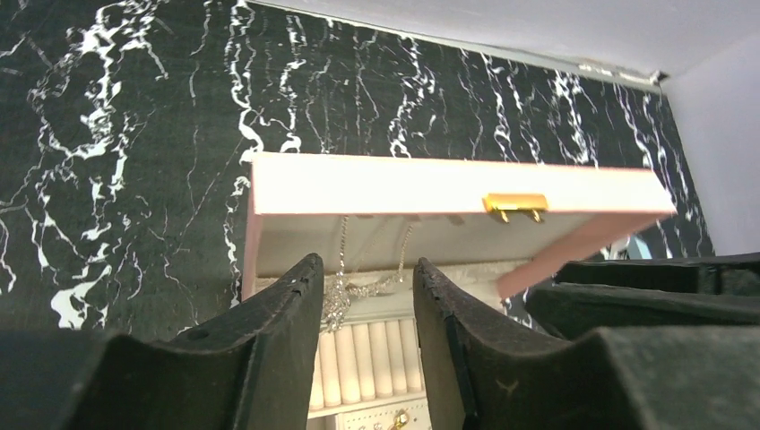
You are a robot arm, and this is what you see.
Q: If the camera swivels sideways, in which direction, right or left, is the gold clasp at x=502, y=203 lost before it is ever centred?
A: left
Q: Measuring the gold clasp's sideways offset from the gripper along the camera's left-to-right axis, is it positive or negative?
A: positive
